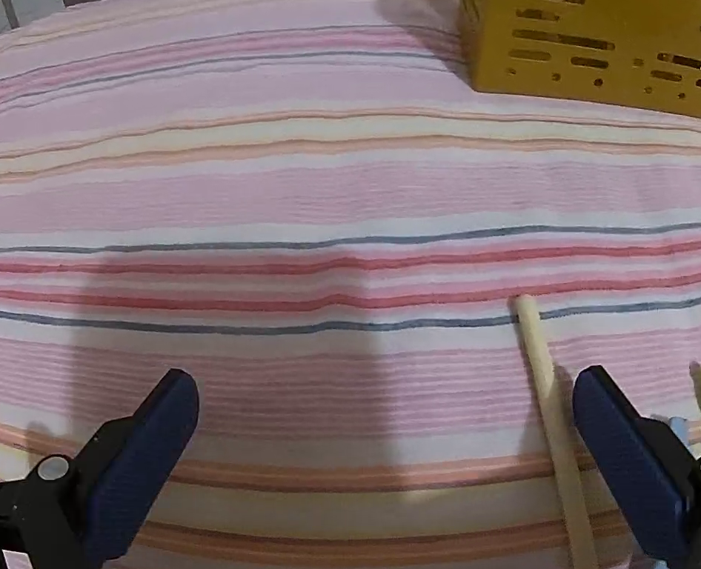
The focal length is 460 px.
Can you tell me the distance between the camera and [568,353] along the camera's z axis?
0.398 feet

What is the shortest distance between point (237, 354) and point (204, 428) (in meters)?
0.024

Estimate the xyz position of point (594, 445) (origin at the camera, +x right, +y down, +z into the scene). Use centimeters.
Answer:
(5.7, 4.0, 9.4)

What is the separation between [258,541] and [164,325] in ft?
0.232

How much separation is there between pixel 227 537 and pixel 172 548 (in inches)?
0.65

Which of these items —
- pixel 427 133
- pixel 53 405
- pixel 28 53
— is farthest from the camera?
pixel 28 53

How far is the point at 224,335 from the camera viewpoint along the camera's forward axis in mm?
133

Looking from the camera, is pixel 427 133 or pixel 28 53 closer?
pixel 427 133

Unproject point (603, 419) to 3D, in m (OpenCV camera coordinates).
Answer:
(0.057, 0.032, 0.090)

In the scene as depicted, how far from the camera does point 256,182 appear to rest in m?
0.163

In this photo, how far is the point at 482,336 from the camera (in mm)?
127

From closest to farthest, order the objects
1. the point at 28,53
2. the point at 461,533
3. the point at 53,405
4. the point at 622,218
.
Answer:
the point at 461,533, the point at 53,405, the point at 622,218, the point at 28,53

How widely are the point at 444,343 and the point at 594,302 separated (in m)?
0.050

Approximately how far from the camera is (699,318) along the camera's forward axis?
4.76 inches

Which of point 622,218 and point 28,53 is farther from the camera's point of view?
point 28,53

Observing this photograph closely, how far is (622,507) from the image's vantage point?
0.075 meters

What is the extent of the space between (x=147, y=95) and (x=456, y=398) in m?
0.198

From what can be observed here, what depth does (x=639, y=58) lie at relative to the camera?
16.3 centimetres

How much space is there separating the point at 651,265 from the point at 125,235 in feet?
0.617

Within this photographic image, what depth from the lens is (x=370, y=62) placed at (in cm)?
20.2

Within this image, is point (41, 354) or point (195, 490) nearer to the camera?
point (195, 490)

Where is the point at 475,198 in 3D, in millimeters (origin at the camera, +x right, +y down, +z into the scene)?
(43, -30, 153)

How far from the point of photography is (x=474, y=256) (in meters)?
0.141
